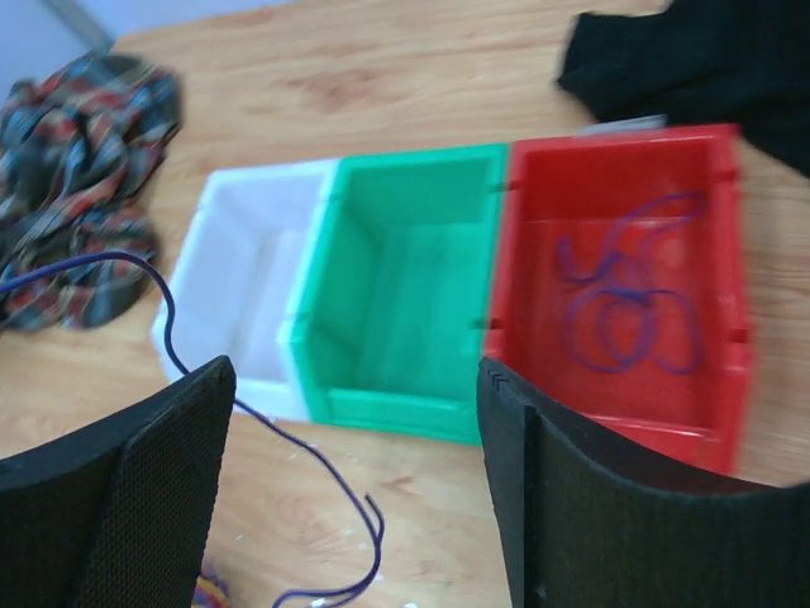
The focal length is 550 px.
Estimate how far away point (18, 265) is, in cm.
53.1
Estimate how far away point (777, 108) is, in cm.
32.9
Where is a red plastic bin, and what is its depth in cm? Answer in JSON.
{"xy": [582, 177], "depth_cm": 34.0}
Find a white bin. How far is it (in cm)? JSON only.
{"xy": [255, 227], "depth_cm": 47.8}
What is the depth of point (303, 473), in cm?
38.6
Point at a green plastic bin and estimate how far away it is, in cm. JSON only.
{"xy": [392, 307], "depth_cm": 41.1}
